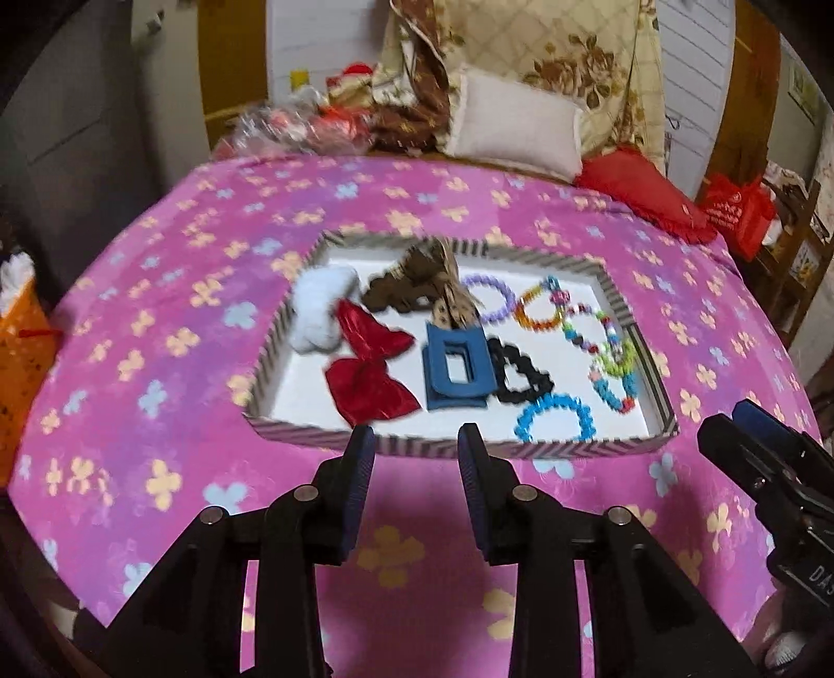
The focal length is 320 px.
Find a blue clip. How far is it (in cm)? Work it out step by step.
Location: (467, 344)
Edge pixels: (424, 367), (491, 363)
Span in the image = √((491 − 424)² + (367 − 363)²) = 67 px
Physical span ≈ 5.1 cm
Distance from the camera = focal length × physical span / span in the image = 320 × 5.1 / 67 = 24.4 cm
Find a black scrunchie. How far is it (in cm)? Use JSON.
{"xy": [502, 354], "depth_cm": 25.7}
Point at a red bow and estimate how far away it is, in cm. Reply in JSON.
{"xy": [363, 391], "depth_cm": 21.7}
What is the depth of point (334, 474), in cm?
8.7
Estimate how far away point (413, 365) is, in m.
0.26
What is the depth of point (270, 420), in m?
0.18
